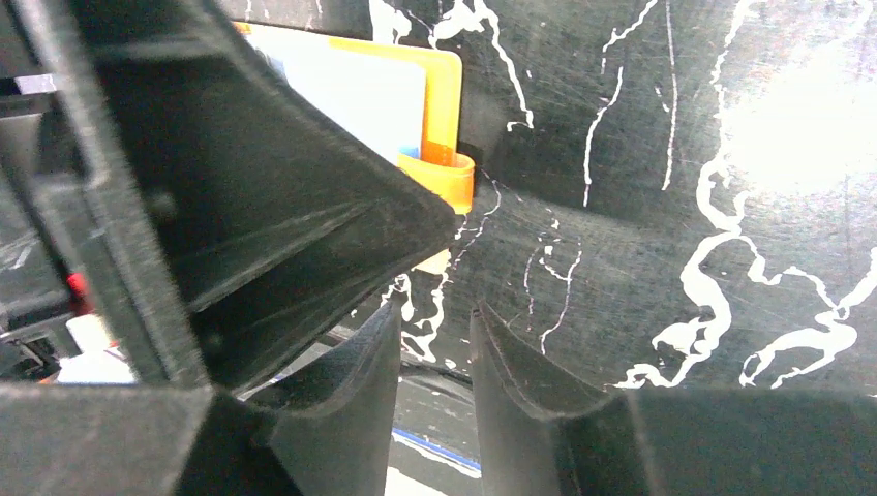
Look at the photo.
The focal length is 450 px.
(1) how far left-right is the pale whitish credit card at (363, 88) relative to the hand
Answer in a sentence.
Solution: The off-center distance of the pale whitish credit card at (363, 88) from the gripper centerline is 30 millimetres to the left.
(2) How far ahead of your fingertips is the pale whitish credit card at (363, 88), counting only the way the gripper faces? Answer in a sentence.
Solution: In the gripper's forward direction, the gap from the tips to the pale whitish credit card at (363, 88) measures 99 millimetres.
